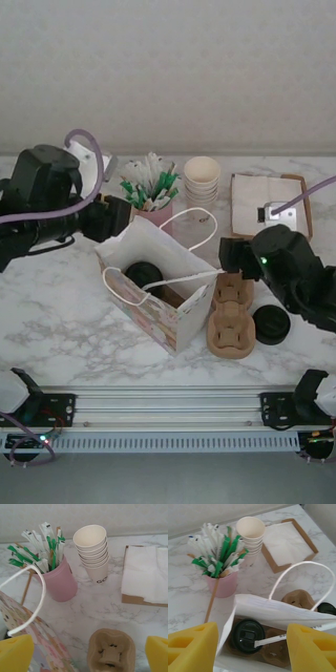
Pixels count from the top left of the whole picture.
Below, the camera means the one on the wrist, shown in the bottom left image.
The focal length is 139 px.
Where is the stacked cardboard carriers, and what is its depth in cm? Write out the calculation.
Position in the image: (111, 652)
Edge pixels: (88, 650), (135, 650)
Size in the image = 135 − 88 = 47 px
True size ≈ 10.6 cm
Depth = focal length × true size ÷ size in the image = 139 × 10.6 ÷ 47 = 31.3 cm
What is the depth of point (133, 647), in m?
0.31
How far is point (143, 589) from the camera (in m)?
0.41
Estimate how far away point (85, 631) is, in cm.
42.0
